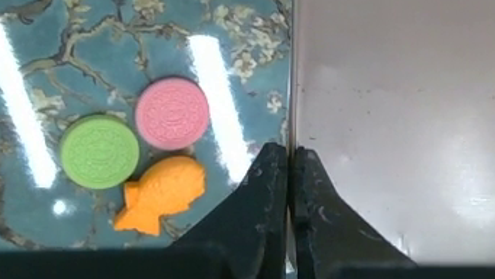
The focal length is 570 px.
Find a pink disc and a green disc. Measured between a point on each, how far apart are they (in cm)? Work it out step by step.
Pink disc: pixel (173, 111), depth ≈ 33.8 cm
Green disc: pixel (99, 150), depth ≈ 32.8 cm
Gap in the image plane ≈ 4.6 cm
Depth gap = 33.8 − 32.8 = 1.0 cm
Straight-line distance = √(gap in the image plane² + depth gap²) = √(4.6² + 1.0²) = 4.7 cm
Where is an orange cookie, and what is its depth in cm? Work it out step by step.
Pixel: (173, 183)
Edge pixels: (117, 229), (197, 161)
Size in pixels = √((197 − 117)² + (229 − 161)²) = 105 px
Real size ≈ 6.4 cm
Distance = focal length × real size / size in pixels = 570 × 6.4 / 105 = 34.7 cm
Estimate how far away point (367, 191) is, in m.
0.162
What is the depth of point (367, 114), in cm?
16.2
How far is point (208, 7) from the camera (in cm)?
33.6
